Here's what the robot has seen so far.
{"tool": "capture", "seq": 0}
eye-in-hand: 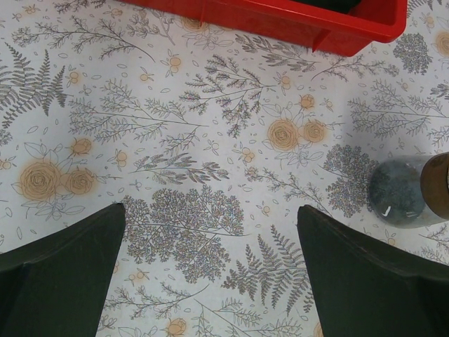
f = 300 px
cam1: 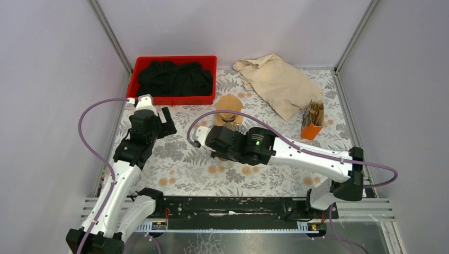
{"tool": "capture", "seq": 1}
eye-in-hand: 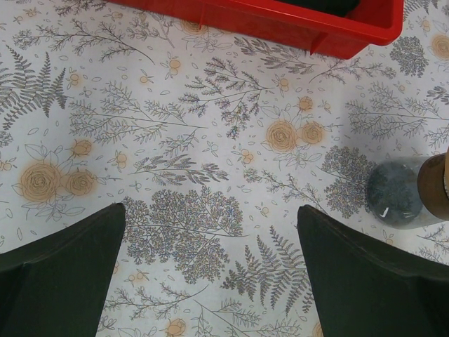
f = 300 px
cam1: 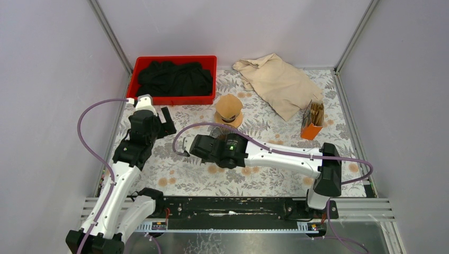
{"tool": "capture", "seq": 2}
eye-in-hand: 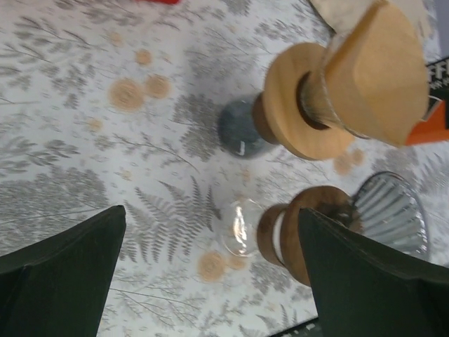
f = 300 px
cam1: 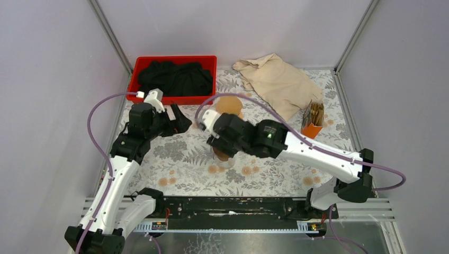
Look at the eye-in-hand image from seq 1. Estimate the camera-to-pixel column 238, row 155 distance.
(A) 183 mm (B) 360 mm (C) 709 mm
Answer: (B)
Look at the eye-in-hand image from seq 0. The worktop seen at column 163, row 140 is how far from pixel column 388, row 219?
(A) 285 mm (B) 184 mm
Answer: (A)
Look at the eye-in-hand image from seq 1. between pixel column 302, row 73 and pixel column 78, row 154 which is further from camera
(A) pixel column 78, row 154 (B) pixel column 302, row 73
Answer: (B)
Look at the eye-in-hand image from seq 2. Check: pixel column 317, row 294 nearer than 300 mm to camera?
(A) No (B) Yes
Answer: (B)
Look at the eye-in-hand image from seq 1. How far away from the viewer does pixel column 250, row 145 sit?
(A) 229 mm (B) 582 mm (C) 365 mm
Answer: (C)
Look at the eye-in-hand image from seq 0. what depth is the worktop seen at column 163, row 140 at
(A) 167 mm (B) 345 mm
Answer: (B)
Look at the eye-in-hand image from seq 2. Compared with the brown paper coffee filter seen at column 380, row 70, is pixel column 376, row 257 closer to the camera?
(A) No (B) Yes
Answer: (B)
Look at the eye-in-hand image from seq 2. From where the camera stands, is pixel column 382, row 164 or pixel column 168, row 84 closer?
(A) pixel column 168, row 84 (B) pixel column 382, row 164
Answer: (A)
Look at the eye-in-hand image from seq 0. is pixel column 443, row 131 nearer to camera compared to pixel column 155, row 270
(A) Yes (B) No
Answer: (B)
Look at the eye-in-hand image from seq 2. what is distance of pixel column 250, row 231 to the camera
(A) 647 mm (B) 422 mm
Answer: (B)
